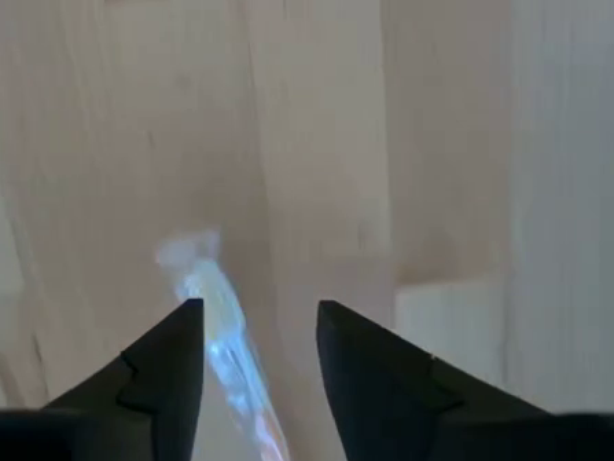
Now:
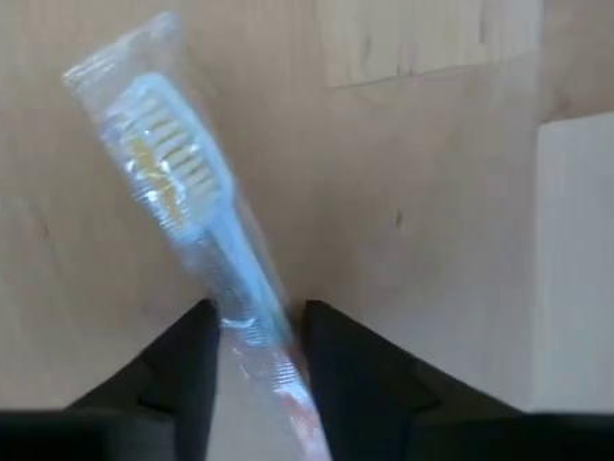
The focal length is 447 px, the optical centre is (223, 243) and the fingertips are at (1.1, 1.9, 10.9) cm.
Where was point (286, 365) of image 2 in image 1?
[263, 423]
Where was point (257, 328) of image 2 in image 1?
[247, 400]
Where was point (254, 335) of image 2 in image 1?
[244, 404]
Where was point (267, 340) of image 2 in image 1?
[252, 406]
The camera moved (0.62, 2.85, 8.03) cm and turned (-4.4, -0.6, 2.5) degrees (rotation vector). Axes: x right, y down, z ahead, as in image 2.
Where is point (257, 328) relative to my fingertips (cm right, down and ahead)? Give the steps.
In image 1: (247, 400)
Lens distortion: small
Corrected for the turn = (247, 400) rotated by (4.4, 0.6, -2.5) degrees = (257, 361)
Disparity in y = 361 - 328 = 33 px
Pixels from centre = 361 - 243 = 118 px
Depth = (focal length * move down - pixels from centre * move ahead) / disparity = (447 * 2.85 - 118 * 8.03) / 33 = (1273.95 - 947.54) / 33 = 326.41 / 33 = 9.9 cm
Right of the camera = (x - centre x) * depth / focal length = (257 - 223) * 9.9 / 447 = 0.8 cm
Down from the camera = (y - centre y) * depth / focal length = (328 - 243) * 9.9 / 447 = 1.9 cm
Offset = (right, down, depth) - fingertips = (0.8, 1.9, 9.9) - (1.1, 1.9, 10.9) = (-0.3, 0.0, -1.0) cm
Would the fingertips close on that exact spot? yes
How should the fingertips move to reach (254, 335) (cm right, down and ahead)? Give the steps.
In image 1: (244, 404)
Lens distortion: small
Corrected for the turn = (244, 404) rotated by (4.4, 0.6, -2.5) degrees = (254, 365)
Disparity in y = 365 - 335 = 30 px
Pixels from centre = 365 - 243 = 122 px
Depth = (focal length * move down - pixels from centre * move ahead) / disparity = (447 * 2.85 - 122 * 8.03) / 30 = (1273.95 - 979.66) / 30 = 294.29 / 30 = 9.8 cm
Right of the camera = (x - centre x) * depth / focal length = (254 - 223) * 9.8 / 447 = 0.7 cm
Down from the camera = (y - centre y) * depth / focal length = (335 - 243) * 9.8 / 447 = 2.0 cm
Offset = (right, down, depth) - fingertips = (0.7, 2.0, 9.8) - (1.1, 1.9, 10.9) = (-0.4, 0.1, -1.1) cm
Would the fingertips close on that exact spot? yes
